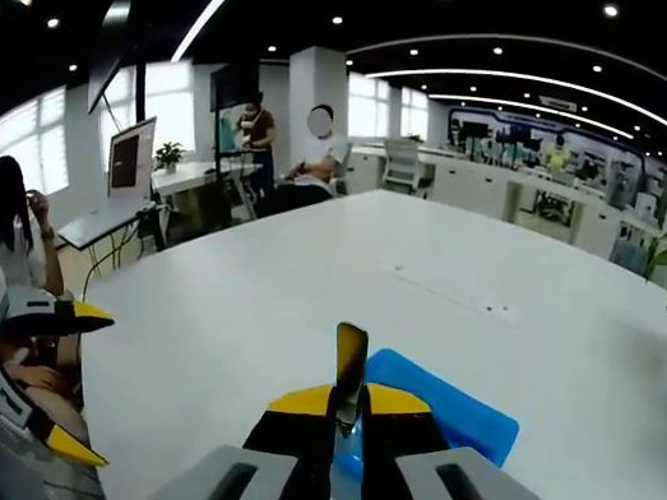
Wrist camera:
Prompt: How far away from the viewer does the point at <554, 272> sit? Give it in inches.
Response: 20in.

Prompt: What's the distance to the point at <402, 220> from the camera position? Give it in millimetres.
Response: 806mm.

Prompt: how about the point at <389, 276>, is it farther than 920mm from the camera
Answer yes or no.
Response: No.

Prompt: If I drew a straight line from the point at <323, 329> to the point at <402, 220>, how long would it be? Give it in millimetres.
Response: 528mm.

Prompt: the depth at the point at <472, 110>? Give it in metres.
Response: 4.63m.

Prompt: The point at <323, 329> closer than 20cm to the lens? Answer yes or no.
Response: No.

